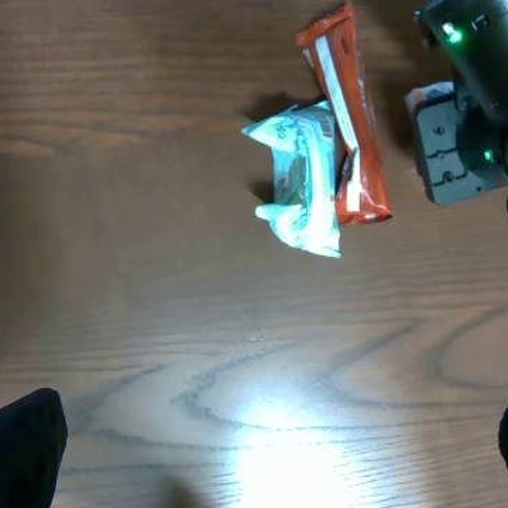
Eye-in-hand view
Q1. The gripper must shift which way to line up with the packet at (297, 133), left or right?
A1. Right

